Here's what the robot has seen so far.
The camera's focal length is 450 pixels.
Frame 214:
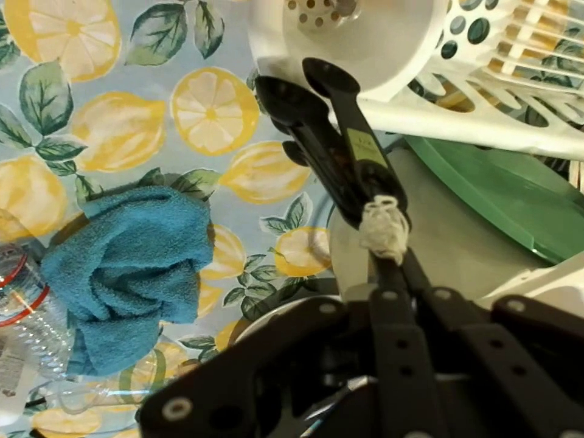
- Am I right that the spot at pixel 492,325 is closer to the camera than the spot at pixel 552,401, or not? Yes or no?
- No
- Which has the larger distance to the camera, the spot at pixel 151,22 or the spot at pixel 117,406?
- The spot at pixel 117,406
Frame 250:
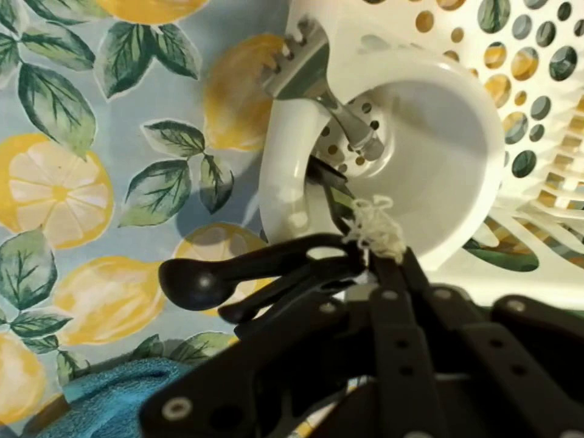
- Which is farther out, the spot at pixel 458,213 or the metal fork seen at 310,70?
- The spot at pixel 458,213
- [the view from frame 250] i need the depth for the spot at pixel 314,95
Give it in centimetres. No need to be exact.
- 18 cm
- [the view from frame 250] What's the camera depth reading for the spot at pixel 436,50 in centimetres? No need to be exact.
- 29 cm
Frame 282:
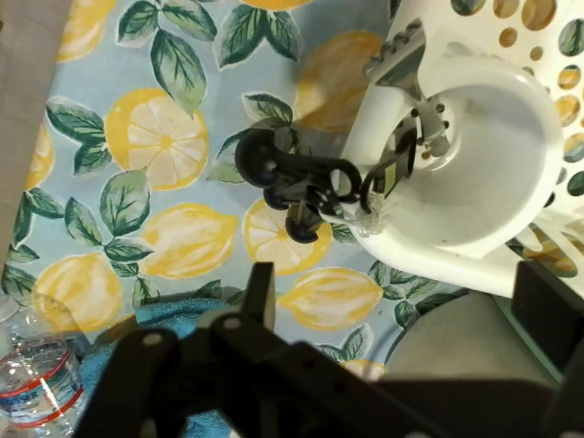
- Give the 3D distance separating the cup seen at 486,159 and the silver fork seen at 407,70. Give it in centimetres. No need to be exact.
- 13 cm
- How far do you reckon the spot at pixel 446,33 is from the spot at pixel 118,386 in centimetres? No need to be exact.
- 27 cm
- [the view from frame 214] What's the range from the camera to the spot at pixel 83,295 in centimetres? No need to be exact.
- 40 cm
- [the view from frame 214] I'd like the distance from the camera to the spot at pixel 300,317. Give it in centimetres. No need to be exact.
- 12 cm
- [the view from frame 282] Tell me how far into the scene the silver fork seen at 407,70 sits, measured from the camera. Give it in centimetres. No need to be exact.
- 20 cm
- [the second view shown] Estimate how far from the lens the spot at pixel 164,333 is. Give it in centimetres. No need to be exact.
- 35 cm
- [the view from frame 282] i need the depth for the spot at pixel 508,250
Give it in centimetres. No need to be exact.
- 29 cm
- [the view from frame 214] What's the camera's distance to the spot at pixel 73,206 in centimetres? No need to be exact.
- 42 cm
